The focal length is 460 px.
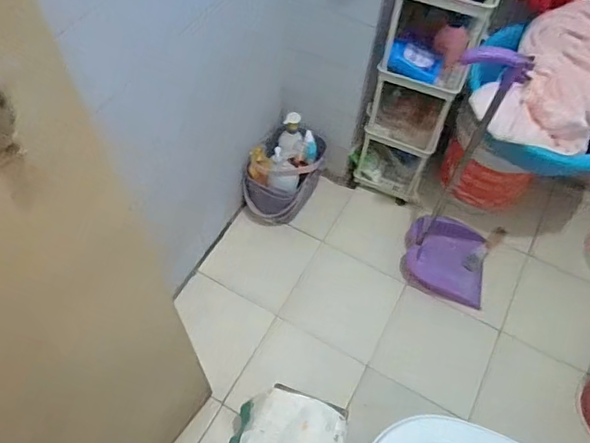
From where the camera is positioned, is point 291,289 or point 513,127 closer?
point 513,127

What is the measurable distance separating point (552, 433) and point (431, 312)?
0.443 m

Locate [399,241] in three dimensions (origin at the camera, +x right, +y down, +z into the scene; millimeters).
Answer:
(356, 70, 1606)

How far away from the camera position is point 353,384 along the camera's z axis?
130.6 centimetres

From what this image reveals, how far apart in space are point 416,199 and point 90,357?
1240 mm

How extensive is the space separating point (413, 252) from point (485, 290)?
0.841 ft

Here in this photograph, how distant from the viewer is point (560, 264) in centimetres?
154.0

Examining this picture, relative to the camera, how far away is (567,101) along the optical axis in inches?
47.46

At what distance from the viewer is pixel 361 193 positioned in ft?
5.392

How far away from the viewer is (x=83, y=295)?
0.567 metres

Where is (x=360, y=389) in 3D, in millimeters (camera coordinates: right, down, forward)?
(183, 474, 1303)

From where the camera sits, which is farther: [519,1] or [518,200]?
[518,200]

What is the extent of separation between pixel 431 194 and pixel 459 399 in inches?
25.84

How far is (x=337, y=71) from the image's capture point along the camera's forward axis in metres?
1.525

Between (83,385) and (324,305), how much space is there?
2.913 feet

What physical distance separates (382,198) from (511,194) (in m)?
0.408

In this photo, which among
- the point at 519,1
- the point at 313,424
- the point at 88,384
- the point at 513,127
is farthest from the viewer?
the point at 519,1

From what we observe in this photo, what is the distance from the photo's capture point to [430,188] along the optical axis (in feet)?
5.241

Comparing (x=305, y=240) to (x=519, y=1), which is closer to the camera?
(x=519, y=1)

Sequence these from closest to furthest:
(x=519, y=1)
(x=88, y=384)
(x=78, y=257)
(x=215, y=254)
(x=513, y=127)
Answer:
(x=78, y=257) → (x=88, y=384) → (x=513, y=127) → (x=519, y=1) → (x=215, y=254)

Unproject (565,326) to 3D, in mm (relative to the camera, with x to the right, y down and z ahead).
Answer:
(810, 315, 1427)

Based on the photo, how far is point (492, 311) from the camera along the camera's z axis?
1.449 m

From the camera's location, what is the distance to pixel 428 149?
54.82 inches
